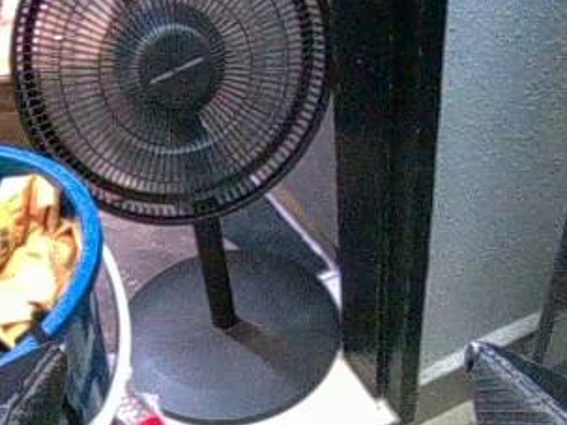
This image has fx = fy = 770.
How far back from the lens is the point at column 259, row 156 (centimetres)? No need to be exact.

82 cm

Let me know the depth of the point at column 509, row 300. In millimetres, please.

921 mm

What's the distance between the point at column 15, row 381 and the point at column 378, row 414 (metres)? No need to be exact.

0.91 m

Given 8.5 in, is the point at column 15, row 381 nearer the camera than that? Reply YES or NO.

YES

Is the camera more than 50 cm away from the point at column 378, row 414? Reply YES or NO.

YES

